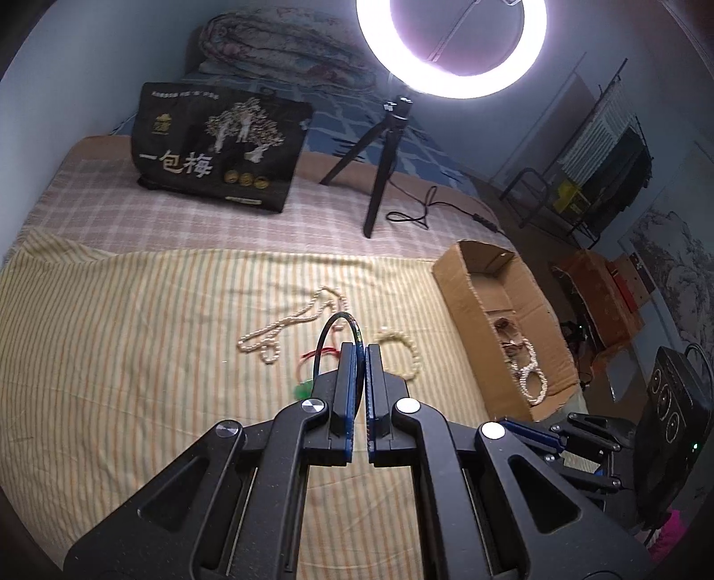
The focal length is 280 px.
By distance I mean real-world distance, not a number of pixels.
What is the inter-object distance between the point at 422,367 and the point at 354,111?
2.833ft

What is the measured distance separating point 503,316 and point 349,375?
387 mm

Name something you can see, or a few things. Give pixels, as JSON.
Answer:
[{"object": "bangle", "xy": [334, 328]}]

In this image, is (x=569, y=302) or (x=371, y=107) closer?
(x=371, y=107)

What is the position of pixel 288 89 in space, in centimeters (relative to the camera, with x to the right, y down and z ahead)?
(-23.5, -65.4, 75.4)

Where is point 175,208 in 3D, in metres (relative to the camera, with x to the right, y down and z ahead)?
(-0.227, -0.090, 0.281)

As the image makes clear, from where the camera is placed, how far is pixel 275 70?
2.448ft

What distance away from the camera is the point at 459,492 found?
0.044 m

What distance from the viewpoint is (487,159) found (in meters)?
1.842

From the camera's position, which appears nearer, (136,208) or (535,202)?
(136,208)

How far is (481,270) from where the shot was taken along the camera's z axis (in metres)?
0.437

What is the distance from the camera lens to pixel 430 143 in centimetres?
92.4

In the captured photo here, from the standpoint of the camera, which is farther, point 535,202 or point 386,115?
point 535,202

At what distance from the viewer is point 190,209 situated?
29.1 cm

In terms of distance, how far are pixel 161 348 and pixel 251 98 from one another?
0.905ft

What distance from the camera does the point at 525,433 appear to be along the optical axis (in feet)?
0.479

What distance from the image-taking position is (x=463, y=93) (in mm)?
283

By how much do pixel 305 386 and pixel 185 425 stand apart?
4.41 inches
